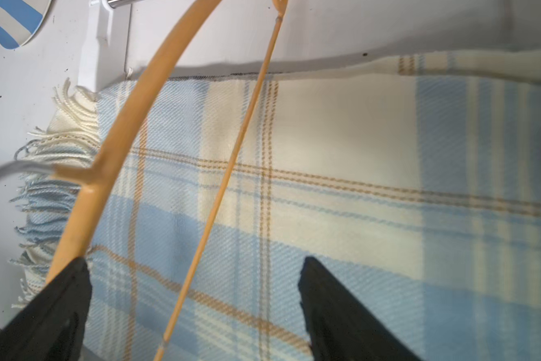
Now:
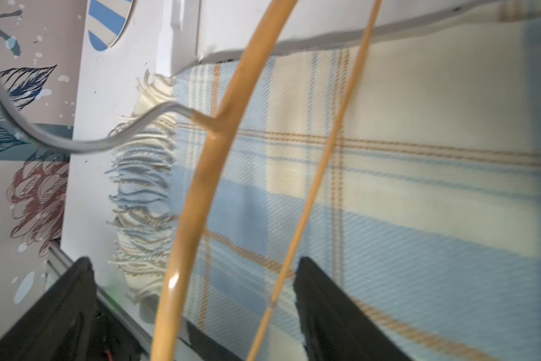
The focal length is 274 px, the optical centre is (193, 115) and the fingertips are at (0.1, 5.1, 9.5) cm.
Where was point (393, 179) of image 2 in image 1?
[315, 211]
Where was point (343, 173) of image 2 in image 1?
[270, 203]
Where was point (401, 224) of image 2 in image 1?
[320, 253]
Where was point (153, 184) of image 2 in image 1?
[72, 211]
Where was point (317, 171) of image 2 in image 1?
[247, 200]
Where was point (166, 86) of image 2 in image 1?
[90, 102]
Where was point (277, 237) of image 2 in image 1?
[207, 268]
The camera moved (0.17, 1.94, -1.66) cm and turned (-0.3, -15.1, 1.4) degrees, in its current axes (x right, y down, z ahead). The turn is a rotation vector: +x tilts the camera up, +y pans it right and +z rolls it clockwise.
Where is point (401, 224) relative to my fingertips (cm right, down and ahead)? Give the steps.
In image 1: (320, 253)
Lens distortion: small
Corrected for the turn = (320, 253) rotated by (0.3, 15.1, -1.4) degrees = (426, 272)
Disparity in y = 272 - 224 = 48 px
Pixels from centre = 272 - 115 = 157 px
Depth = (focal length * move down - pixels from centre * move ahead) / disparity = (274 * 1.94 - 157 * (-1.66)) / 48 = (531.56 - (-260.62)) / 48 = 792.18 / 48 = 16.5 cm
Right of the camera ≈ 12.6 cm
Down from the camera ≈ 6.1 cm
Offset = (right, down, depth) - fingertips = (12.6, 6.1, 16.5) - (0.1, 5.1, 9.5) = (12.5, 1.0, 7.0) cm
Between the fingers? no
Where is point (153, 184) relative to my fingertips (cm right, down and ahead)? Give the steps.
In image 1: (72, 211)
Lens distortion: small
Corrected for the turn = (72, 211) rotated by (0.3, 15.1, -1.4) degrees = (153, 204)
Disparity in y = 204 - 184 = 20 px
Pixels from centre = 204 - 115 = 89 px
Depth = (focal length * move down - pixels from centre * move ahead) / disparity = (274 * 1.94 - 89 * (-1.66)) / 20 = (531.56 - (-147.74)) / 20 = 679.3 / 20 = 34.0 cm
Right of the camera ≈ -4.9 cm
Down from the camera ≈ 8.0 cm
Offset = (right, down, depth) - fingertips = (-4.9, 8.0, 34.0) - (0.1, 5.1, 9.5) = (-5.0, 2.9, 24.5) cm
Between the fingers? no
